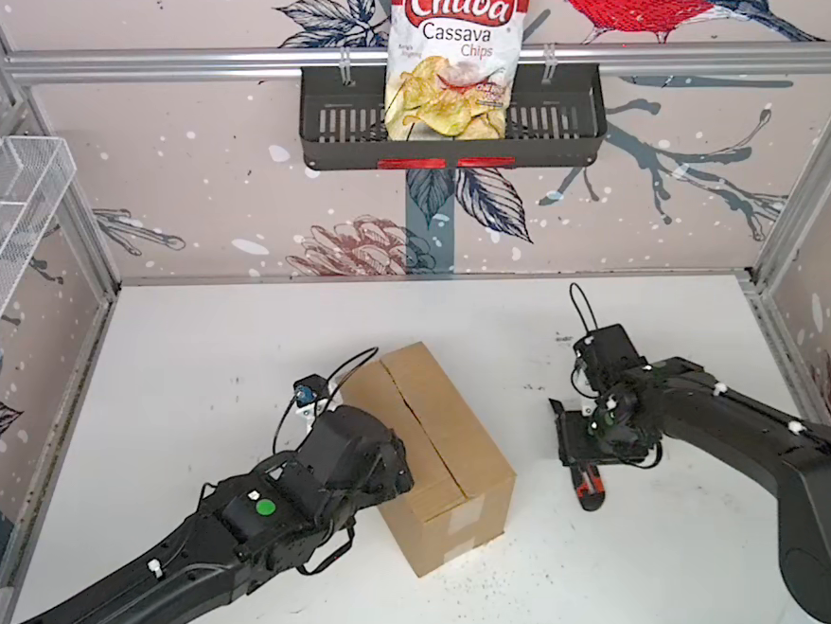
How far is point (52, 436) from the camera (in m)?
1.09
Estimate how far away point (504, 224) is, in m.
1.21
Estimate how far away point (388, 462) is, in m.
0.61
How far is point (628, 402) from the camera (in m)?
0.71
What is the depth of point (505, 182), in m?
1.15
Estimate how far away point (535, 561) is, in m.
0.90
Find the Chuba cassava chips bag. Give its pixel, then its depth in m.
(435, 94), 0.890 m
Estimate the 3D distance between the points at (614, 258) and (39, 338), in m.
1.02
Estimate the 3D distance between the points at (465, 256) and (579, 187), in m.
0.23
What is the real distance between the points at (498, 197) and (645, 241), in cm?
28.6
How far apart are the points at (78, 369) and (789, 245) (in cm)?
125.6
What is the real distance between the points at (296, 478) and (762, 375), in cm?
85.7
